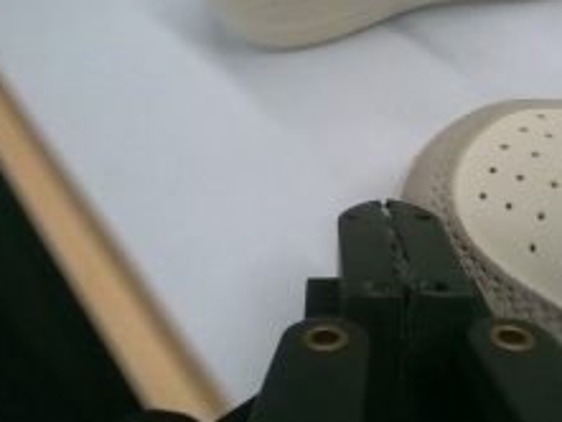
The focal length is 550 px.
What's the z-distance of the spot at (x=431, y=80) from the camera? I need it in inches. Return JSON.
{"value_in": 6.4}
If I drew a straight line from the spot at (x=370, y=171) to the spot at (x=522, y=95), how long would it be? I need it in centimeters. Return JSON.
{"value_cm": 5.0}
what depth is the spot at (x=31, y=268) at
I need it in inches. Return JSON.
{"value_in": 6.7}
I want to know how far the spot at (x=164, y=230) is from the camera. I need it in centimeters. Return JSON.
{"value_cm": 15.5}
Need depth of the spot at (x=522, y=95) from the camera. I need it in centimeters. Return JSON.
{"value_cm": 15.2}
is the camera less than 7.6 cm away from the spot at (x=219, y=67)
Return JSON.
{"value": false}
